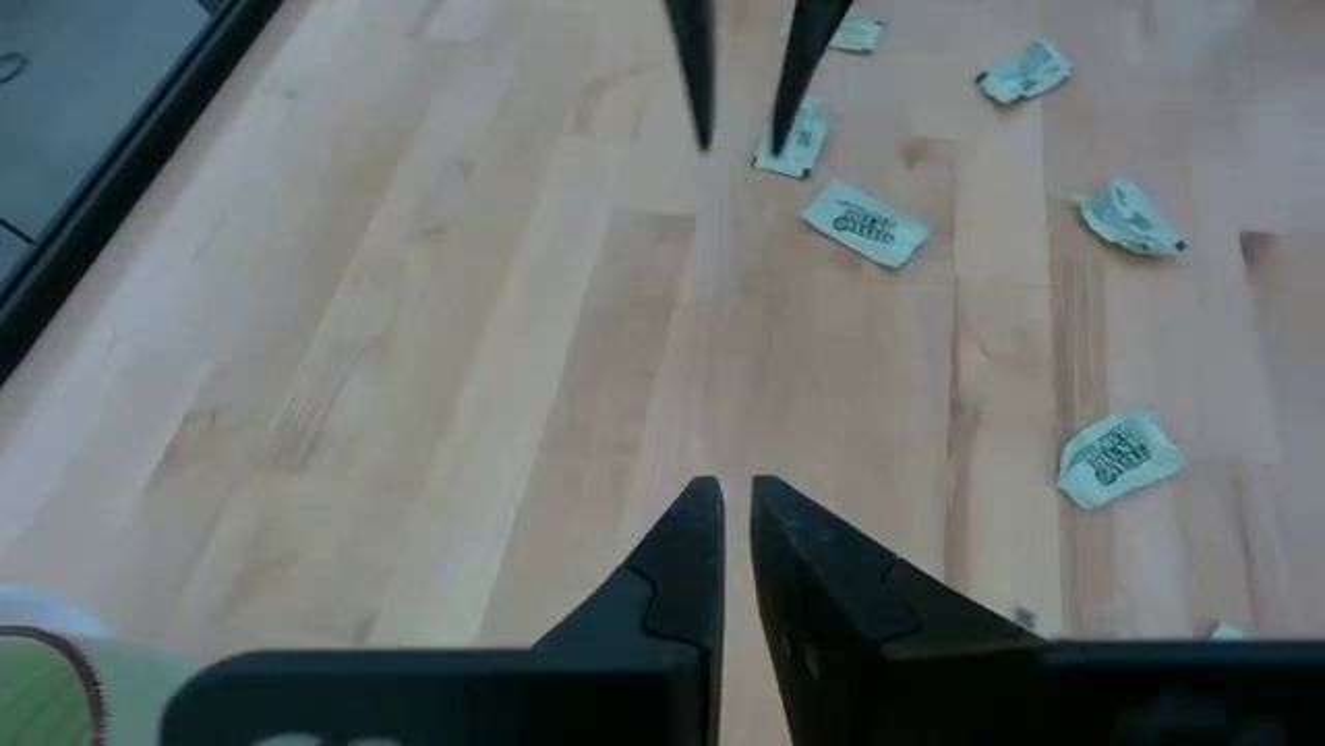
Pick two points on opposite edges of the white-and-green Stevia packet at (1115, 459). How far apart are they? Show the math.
Actual size ~ 3.4 cm
Endpoints: (1098, 420), (1130, 492)
Size in pixels = sqrt((1130 - 1098)**2 + (492 - 420)**2) = 79 px
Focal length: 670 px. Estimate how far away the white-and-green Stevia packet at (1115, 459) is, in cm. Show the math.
Depth = focal length * actual size / size in pixels = 670 * 3.4 / 79 = 28.8 cm
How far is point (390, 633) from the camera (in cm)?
28.5
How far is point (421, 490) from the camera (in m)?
0.313
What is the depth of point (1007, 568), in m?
0.278
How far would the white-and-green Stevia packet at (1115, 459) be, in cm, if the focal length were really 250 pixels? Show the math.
Depth = focal length * actual size / size in pixels = 250 * 3.4 / 79 = 10.8 cm
